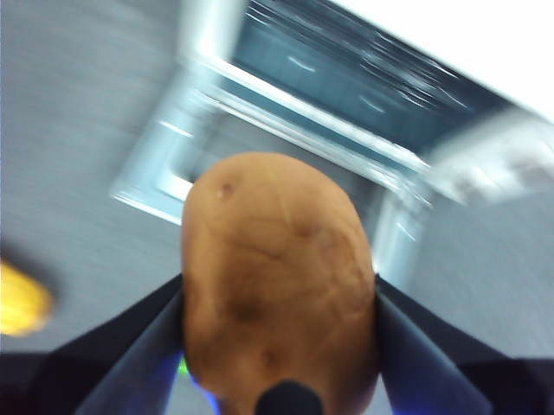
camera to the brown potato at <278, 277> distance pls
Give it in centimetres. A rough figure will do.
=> The brown potato at <278, 277> sits about 9 cm away.
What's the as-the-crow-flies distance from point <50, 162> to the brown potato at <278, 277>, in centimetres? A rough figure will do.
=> I'd say 36 cm.
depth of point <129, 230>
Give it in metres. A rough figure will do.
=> It's roughly 0.38 m from the lens.
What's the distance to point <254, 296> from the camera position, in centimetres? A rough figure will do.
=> It's about 9 cm away.
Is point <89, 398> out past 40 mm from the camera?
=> yes
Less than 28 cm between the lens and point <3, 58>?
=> no
